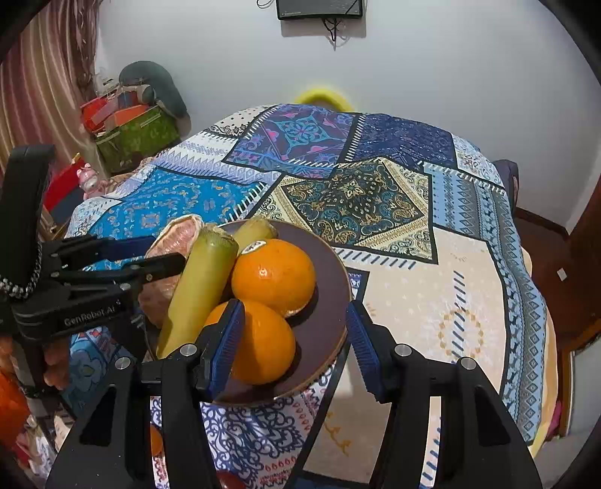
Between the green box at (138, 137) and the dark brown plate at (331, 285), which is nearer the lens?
The dark brown plate.
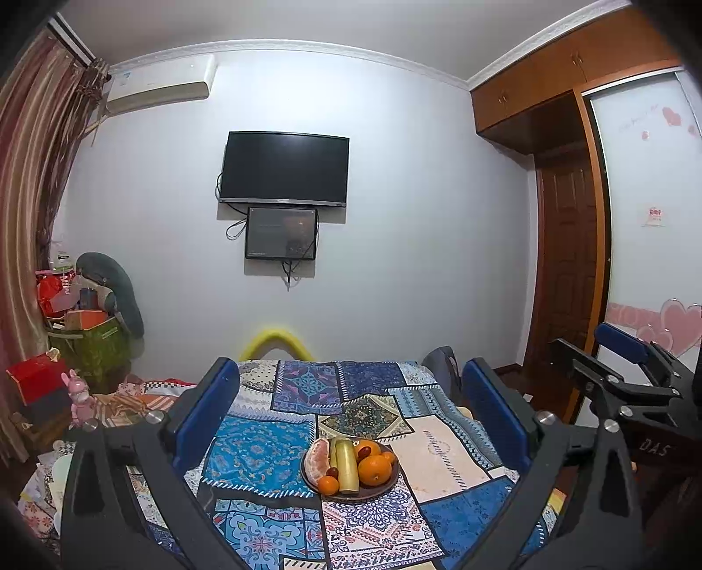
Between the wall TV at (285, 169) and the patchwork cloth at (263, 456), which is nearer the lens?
The patchwork cloth.
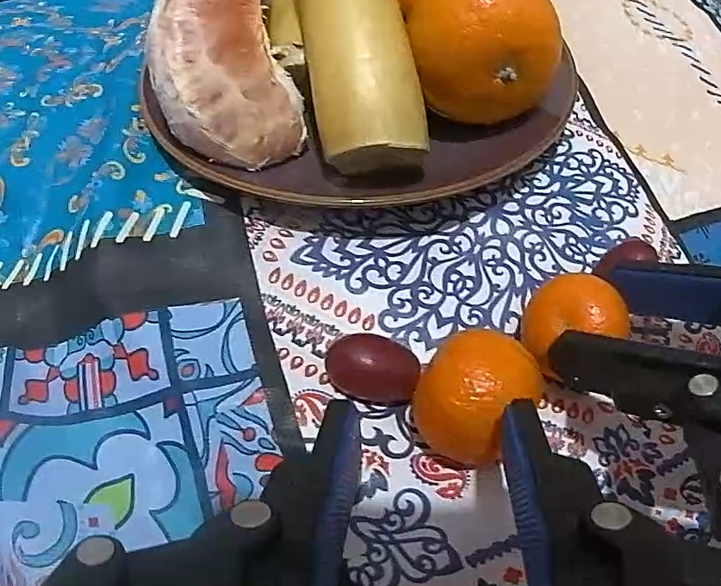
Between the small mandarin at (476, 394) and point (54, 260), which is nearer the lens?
The small mandarin at (476, 394).
